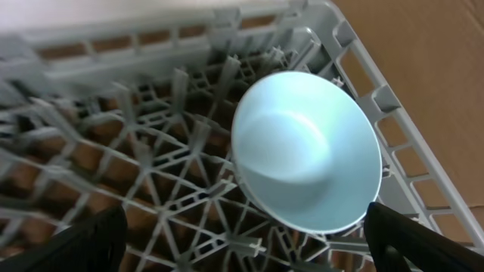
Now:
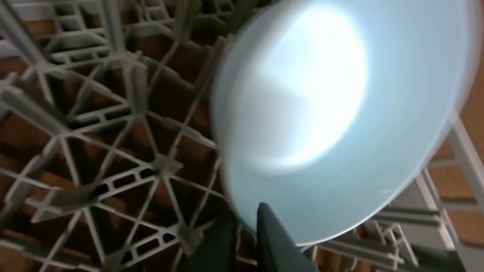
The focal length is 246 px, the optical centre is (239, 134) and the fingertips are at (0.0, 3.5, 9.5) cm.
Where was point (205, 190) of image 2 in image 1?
[243, 206]
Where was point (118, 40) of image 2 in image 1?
[180, 105]
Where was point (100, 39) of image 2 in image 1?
[167, 105]
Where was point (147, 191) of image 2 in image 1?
[203, 209]
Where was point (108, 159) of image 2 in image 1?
[176, 187]
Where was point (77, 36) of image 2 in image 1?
[153, 104]
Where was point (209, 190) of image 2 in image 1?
[247, 206]
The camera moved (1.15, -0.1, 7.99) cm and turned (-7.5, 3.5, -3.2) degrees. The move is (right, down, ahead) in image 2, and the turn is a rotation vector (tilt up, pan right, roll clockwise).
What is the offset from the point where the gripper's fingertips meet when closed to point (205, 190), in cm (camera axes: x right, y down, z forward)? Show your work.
Same point in image 1: (243, 206)
Lens distortion: small
Without the rotation = (243, 206) rotated by (7.5, -3.5, 3.2) degrees = (225, 172)
Shift in x = 225 - 205 = 20 px
Pixels from centre = 225 - 239 = -14 px
Depth = (focal length × move right - pixels from centre × move ahead) / shift = (246 × 1.15 - (-14) × 7.99) / 20 = (282.9 - (-111.86)) / 20 = 394.76 / 20 = 19.7 cm
Right of the camera = (x - centre x) × depth / focal length = (205 - 239) × 19.7 / 246 = -2.7 cm
Down from the camera = (y - centre y) × depth / focal length = (190 - 134) × 19.7 / 246 = 4.5 cm
Offset = (right, down, depth) - fingertips = (-2.7, 4.5, 19.7) - (0.0, 3.5, 9.5) = (-2.7, 1.0, 10.2) cm
Between the fingers? no
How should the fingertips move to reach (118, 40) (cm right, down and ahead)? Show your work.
Same point in image 1: (180, 105)
Lens distortion: small
Without the rotation = (180, 105) rotated by (7.5, -3.5, 3.2) degrees = (165, 67)
Shift in x = 165 - 118 = 47 px
Pixels from centre = 165 - 239 = -74 px
Depth = (focal length × move right - pixels from centre × move ahead) / shift = (246 × 1.15 - (-74) × 7.99) / 47 = (282.9 - (-591.26)) / 47 = 874.16 / 47 = 18.6 cm
Right of the camera ≈ -9.3 cm
Down from the camera ≈ -7.2 cm
Offset = (right, down, depth) - fingertips = (-9.3, -7.2, 18.6) - (0.0, 3.5, 9.5) = (-9.3, -10.7, 9.1) cm
Between the fingers? no
